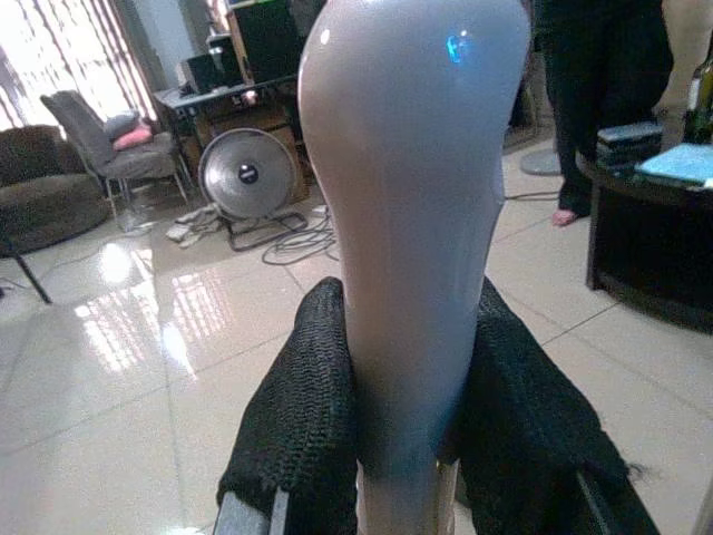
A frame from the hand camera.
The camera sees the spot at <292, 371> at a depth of 6.5 centimeters.
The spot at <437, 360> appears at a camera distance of 6.4 centimeters.
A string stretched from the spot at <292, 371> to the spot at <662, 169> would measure 127.7 centimeters.
